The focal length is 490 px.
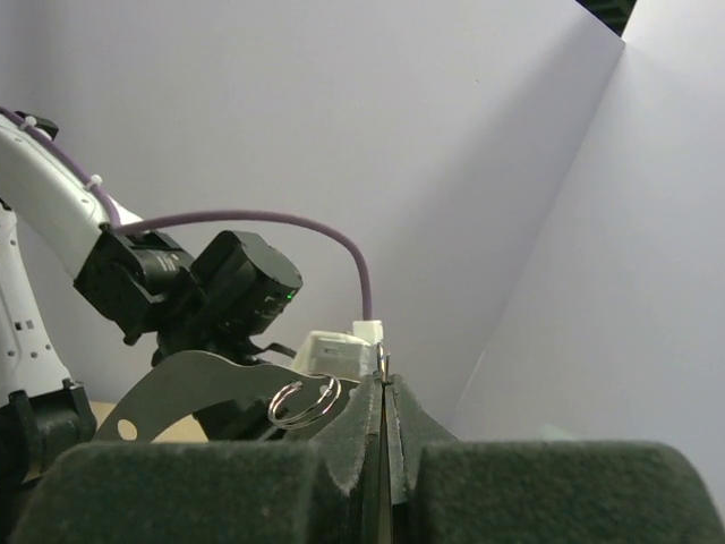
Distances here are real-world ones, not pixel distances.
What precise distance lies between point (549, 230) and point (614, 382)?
34.5cm

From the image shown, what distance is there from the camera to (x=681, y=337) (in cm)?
72.7

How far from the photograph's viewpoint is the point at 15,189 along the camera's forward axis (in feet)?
1.38

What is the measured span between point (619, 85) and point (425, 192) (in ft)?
1.52

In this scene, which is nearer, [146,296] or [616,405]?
[146,296]

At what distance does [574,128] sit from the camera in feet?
3.25

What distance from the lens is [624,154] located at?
90.2 cm

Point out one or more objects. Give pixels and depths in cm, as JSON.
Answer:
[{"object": "grey plate", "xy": [185, 392], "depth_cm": 35.1}]

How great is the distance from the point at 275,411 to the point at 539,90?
851 millimetres

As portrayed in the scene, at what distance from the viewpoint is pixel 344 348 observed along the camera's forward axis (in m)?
0.32

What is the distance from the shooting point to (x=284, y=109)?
759 mm

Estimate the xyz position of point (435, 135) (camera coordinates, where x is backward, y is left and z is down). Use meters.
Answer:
(-0.872, -0.131, -0.243)

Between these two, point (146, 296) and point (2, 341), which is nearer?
point (146, 296)

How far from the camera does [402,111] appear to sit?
0.83 metres

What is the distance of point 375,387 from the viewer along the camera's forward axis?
0.13 meters

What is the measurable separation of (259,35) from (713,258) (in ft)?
2.47

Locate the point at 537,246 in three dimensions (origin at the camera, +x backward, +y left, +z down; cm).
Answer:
(-102.7, -37.3, -5.4)

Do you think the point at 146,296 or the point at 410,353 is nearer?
the point at 146,296
